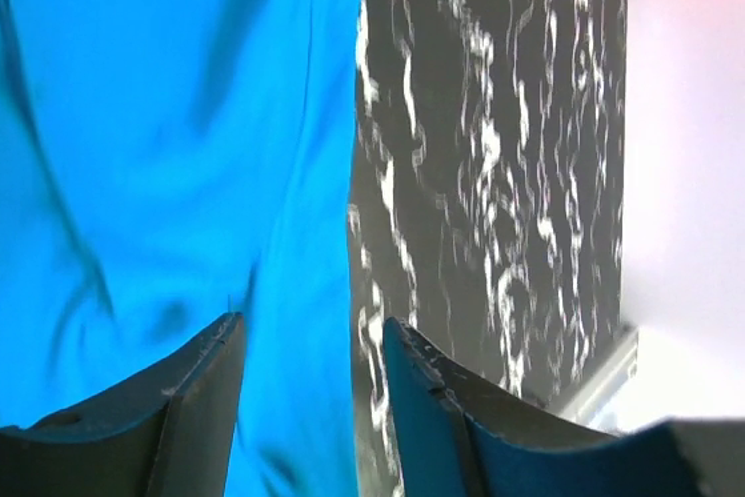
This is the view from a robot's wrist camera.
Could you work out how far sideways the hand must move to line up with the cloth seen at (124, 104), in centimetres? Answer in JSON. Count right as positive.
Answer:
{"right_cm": -9.0}
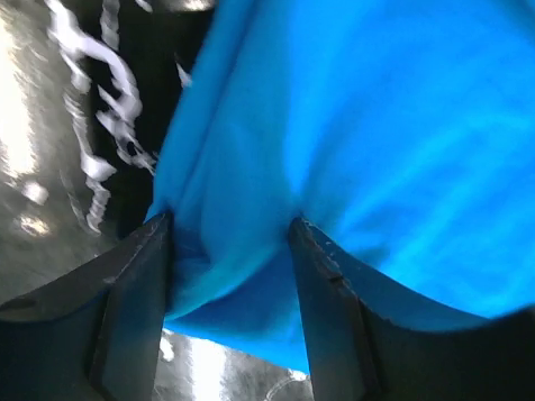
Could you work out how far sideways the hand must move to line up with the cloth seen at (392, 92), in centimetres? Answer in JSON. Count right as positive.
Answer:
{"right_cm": 5.1}
